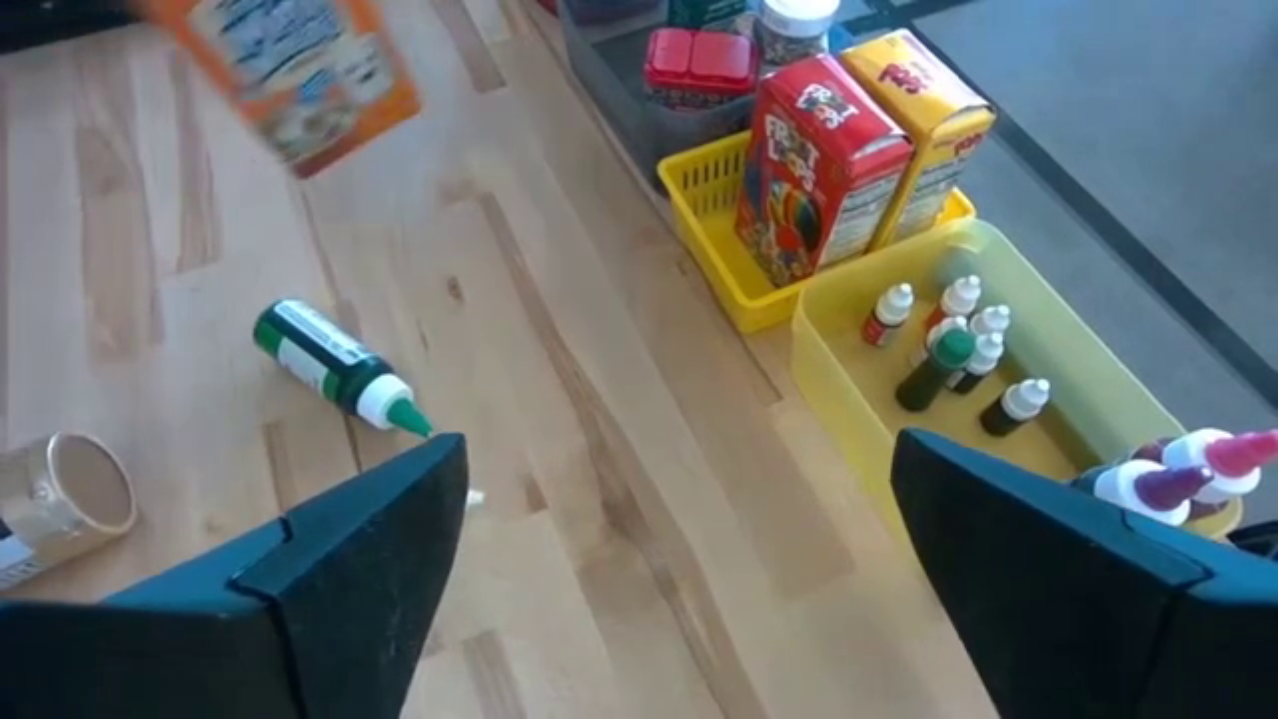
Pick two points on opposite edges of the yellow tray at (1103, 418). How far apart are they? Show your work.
True size ≈ 13.6 cm
Edge pixels: (823, 427), (1079, 320)
Size in pixels = √((1079 - 823)² + (427 - 320)²) = 277 px
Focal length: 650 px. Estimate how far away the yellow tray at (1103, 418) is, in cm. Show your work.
Distance from the camera = focal length · true size / size in pixels = 650 · 13.6 / 277 = 31.9 cm
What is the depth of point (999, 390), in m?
0.371
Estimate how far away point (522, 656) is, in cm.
30.8
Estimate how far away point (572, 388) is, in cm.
37.5
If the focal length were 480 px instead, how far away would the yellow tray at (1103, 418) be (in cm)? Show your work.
Distance from the camera = focal length · true size / size in pixels = 480 · 13.6 / 277 = 23.6 cm
